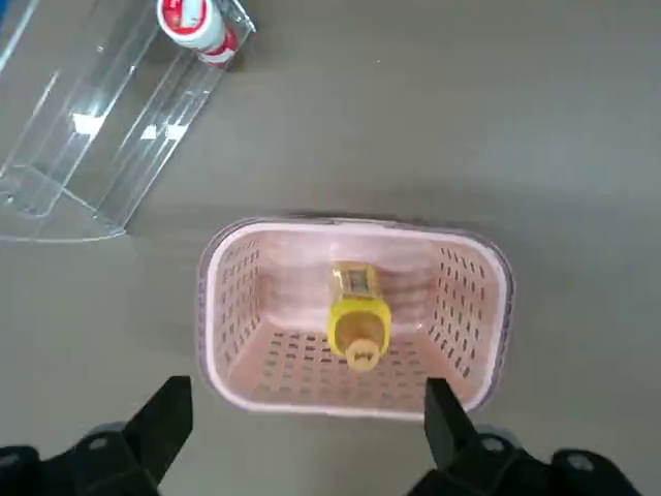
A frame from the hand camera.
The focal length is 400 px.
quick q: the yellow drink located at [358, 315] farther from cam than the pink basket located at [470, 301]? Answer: no
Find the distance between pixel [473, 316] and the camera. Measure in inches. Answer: approx. 16.9 inches
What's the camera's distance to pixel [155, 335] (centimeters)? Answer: approx. 57.4 centimeters
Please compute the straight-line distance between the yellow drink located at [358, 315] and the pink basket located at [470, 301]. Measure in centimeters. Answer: approx. 14.2 centimeters
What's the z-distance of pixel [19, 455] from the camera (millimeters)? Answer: approx. 94 millimeters
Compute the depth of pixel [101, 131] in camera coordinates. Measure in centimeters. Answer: approx. 50.8 centimeters
